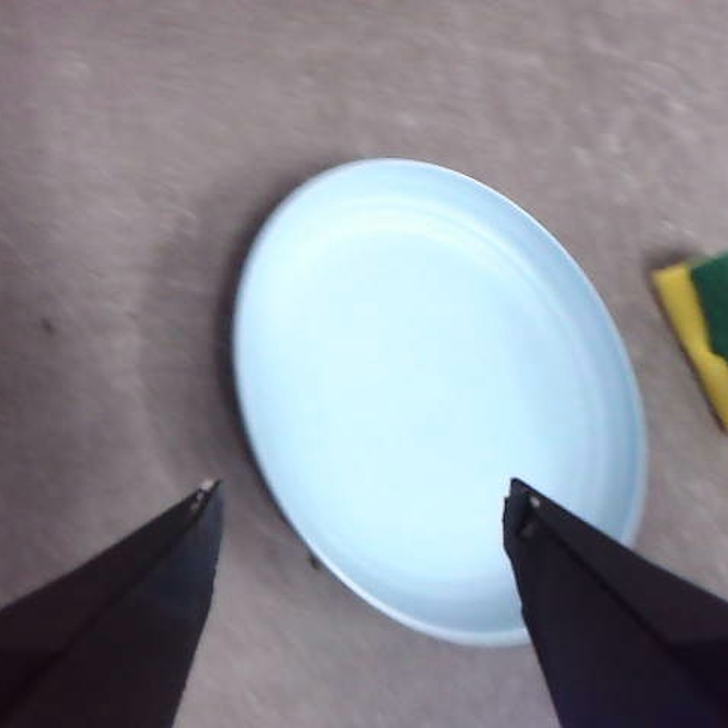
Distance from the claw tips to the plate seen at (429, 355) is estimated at 7 inches.
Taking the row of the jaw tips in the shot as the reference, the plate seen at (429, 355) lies above it.
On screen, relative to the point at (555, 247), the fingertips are lower.
